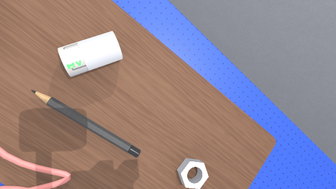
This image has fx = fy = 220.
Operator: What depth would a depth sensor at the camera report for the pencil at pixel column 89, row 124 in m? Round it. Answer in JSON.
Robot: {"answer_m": 0.25}
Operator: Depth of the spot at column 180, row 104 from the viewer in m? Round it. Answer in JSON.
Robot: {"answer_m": 0.29}
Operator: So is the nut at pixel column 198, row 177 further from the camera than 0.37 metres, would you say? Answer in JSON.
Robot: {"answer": false}
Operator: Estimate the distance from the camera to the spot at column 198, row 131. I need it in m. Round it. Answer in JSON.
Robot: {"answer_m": 0.29}
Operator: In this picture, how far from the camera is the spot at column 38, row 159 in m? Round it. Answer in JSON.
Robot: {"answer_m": 0.25}
